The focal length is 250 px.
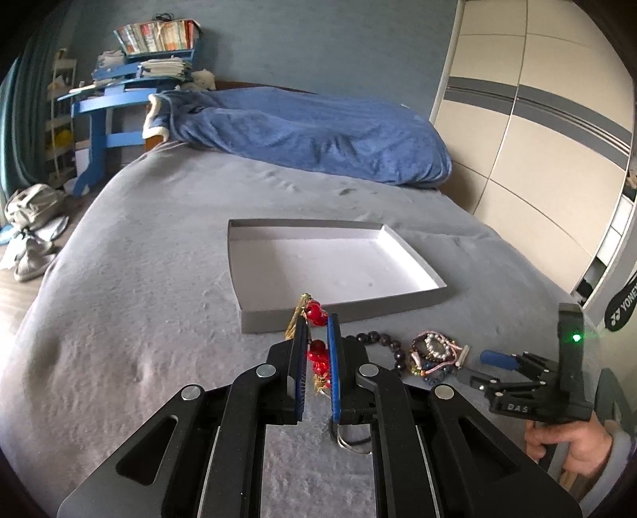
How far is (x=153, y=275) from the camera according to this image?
259 millimetres

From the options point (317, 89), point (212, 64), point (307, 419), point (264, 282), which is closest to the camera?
point (307, 419)

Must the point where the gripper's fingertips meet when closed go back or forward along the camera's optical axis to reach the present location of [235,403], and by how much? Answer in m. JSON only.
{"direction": "back", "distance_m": 0.073}

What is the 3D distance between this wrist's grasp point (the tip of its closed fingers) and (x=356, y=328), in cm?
16.1

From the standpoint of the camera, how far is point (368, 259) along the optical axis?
407 mm

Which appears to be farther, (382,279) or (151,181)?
(151,181)

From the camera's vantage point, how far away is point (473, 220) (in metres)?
0.840

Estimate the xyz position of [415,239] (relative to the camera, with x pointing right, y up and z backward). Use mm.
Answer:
(225, 55, -543)

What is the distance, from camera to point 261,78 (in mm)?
1289

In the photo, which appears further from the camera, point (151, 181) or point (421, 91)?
point (421, 91)

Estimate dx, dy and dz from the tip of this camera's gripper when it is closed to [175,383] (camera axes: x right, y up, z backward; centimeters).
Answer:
(-12.5, -7.1, -3.9)

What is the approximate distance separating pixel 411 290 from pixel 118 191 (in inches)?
24.13

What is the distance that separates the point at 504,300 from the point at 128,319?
0.628 metres

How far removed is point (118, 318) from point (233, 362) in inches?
5.50

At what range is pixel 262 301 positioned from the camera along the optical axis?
0.280m

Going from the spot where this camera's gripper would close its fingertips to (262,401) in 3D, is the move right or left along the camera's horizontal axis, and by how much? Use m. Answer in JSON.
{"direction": "left", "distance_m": 0.017}

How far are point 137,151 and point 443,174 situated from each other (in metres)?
1.919

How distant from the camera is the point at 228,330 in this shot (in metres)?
0.234

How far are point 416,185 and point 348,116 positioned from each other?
463 millimetres

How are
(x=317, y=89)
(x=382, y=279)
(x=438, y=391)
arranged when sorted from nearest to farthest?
(x=438, y=391)
(x=382, y=279)
(x=317, y=89)

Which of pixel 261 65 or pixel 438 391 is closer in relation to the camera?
pixel 438 391

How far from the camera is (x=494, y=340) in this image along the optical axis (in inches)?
11.88

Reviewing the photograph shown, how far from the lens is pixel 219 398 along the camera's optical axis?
0.067 metres

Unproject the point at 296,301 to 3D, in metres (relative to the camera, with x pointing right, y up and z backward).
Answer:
(-0.026, -0.045, -0.293)

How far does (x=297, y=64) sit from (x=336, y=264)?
1.656 m

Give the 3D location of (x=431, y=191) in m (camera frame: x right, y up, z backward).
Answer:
(0.545, 0.345, -1.061)

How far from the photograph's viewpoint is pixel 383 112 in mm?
1052
